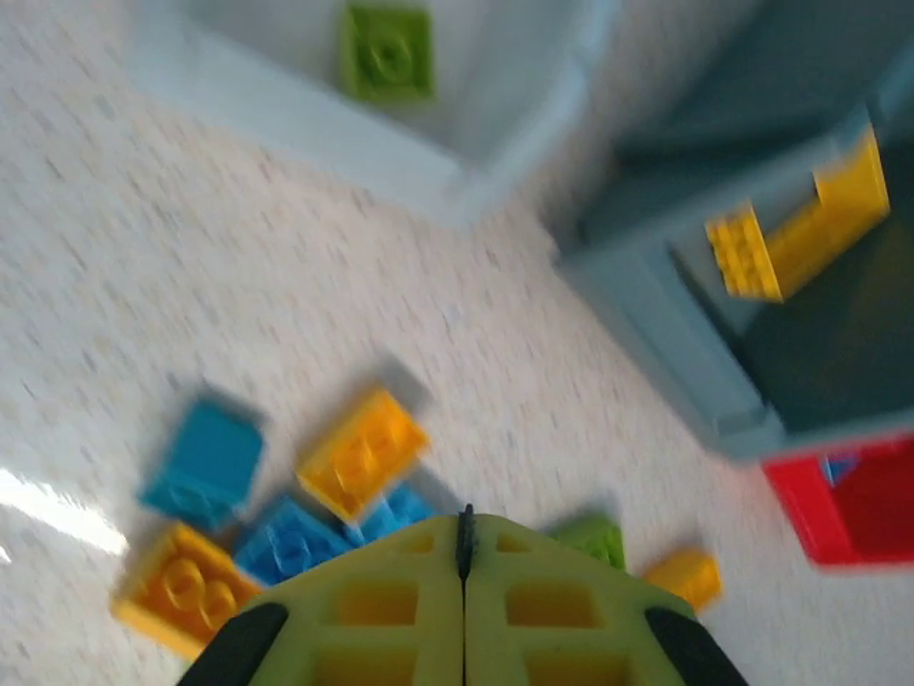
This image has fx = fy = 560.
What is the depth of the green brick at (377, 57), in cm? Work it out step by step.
Physical span ≈ 3.5 cm
Opposite edges: (337, 57), (433, 57)
Span in pixels = 433 - 337 = 96 px
Distance = focal length × physical span / span in pixels = 560 × 3.5 / 96 = 20.4 cm
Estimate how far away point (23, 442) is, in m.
0.194
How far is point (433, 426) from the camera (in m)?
0.260
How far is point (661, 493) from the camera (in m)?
0.333
